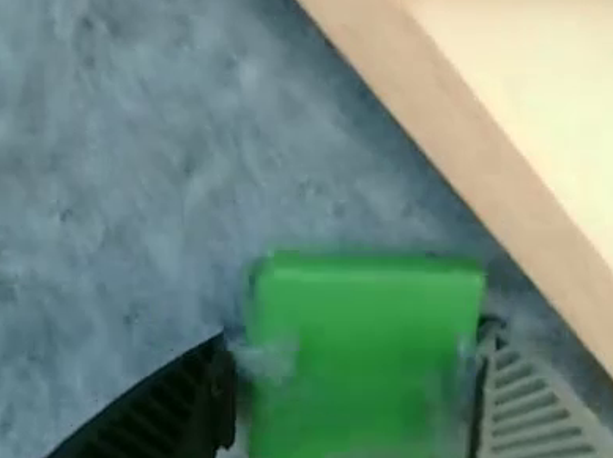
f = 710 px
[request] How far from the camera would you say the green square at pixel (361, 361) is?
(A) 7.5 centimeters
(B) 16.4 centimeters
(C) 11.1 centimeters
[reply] C
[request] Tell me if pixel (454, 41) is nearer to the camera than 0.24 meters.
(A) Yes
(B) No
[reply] A
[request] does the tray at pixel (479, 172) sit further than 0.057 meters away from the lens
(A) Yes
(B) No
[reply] A
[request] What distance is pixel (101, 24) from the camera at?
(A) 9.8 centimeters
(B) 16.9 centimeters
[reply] A
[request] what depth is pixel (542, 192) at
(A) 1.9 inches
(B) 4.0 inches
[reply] B
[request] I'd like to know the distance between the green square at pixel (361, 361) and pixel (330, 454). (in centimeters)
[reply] 1.9 centimeters
